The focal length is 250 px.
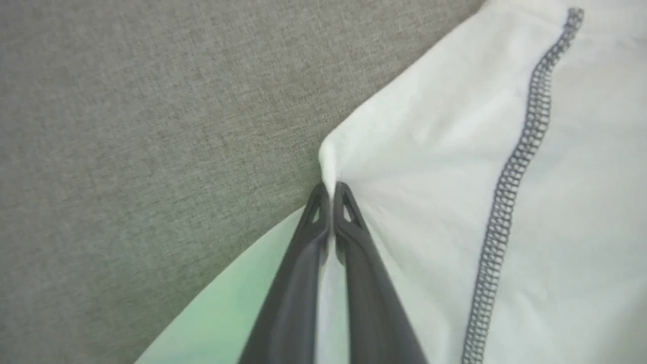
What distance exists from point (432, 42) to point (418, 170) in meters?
0.05

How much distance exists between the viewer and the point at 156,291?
0.10m

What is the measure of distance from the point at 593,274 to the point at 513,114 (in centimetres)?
8.7

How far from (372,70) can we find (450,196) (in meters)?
0.06

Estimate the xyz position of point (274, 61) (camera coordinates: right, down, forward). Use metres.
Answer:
(-0.019, -0.044, 0.097)

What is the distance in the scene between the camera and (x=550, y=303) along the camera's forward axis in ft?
0.37

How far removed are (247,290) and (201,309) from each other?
2.2 centimetres

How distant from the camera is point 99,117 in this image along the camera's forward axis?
0.322ft

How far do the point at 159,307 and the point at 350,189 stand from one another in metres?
0.09

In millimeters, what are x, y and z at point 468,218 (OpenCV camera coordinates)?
(65, 20, 110)

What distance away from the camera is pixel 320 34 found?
0.10 meters

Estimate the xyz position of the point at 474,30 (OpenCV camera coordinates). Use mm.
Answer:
(66, -62, 105)

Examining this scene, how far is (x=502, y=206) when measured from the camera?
110 millimetres

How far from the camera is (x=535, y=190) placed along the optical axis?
0.11m

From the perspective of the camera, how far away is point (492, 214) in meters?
0.11

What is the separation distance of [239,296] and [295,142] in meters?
0.07

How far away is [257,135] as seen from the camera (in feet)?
0.32

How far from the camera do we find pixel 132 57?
9.8 centimetres
